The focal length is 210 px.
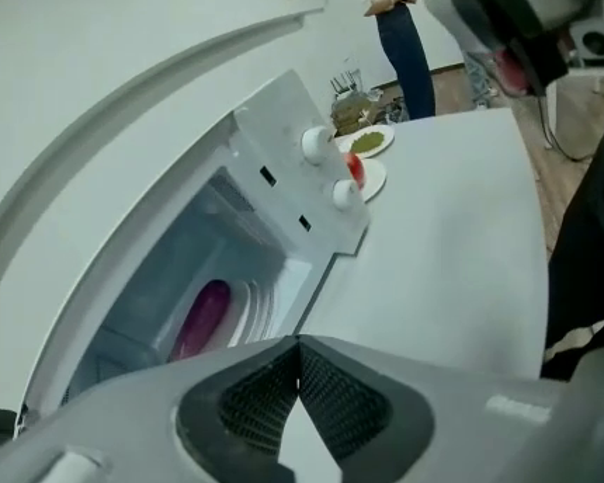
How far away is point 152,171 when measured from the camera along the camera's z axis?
3.315ft

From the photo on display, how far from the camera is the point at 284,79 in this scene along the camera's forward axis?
0.183 m

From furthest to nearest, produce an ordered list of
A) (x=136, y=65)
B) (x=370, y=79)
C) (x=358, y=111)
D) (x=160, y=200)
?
(x=370, y=79)
(x=358, y=111)
(x=136, y=65)
(x=160, y=200)

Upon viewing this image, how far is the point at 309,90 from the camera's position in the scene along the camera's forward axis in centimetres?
199.7

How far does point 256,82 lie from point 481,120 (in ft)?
5.688

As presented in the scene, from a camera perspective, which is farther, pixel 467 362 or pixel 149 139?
pixel 149 139

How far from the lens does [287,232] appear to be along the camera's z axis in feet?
0.852

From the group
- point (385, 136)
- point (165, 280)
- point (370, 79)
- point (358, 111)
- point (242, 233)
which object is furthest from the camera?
point (370, 79)

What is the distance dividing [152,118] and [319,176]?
129.7 centimetres

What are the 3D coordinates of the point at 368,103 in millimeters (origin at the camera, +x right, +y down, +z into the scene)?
(771, -1588, 2111)

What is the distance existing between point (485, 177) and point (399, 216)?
161 millimetres

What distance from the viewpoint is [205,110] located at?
1.202m

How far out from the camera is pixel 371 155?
1.505ft

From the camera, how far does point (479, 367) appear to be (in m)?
0.159

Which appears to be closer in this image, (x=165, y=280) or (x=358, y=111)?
(x=165, y=280)

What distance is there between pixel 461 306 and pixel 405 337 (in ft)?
0.243

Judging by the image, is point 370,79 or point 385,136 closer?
point 385,136

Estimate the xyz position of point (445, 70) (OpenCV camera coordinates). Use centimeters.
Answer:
(221.3, -259.0, 231.7)

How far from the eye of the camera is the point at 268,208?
0.234m

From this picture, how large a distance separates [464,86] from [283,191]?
10.674 feet

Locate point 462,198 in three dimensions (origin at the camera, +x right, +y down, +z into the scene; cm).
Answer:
(25.0, -6.5, 28.1)

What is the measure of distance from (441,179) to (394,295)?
0.749ft

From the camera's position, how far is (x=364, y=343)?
0.243 metres
